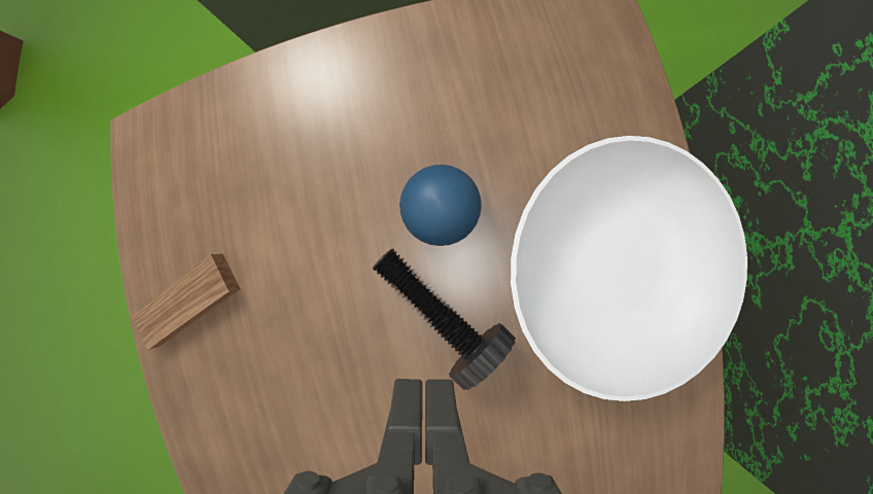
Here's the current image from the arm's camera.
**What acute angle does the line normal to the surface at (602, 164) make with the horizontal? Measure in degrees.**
38 degrees

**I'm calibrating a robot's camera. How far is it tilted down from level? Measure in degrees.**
86 degrees

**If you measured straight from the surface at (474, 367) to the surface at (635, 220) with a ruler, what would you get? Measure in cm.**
15.4 cm

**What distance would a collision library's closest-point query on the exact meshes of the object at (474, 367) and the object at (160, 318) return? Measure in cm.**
11.5 cm

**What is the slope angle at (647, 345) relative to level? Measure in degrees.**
38 degrees

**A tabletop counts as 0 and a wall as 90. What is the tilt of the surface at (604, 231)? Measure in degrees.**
0 degrees

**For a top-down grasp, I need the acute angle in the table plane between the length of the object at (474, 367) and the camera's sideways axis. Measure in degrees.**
45 degrees

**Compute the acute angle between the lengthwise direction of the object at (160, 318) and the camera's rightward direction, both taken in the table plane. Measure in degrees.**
31 degrees

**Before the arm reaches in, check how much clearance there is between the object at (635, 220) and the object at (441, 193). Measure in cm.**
2.6 cm

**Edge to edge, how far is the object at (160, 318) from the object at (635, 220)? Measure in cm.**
20.2 cm

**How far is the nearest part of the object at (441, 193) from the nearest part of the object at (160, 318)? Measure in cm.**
14.2 cm

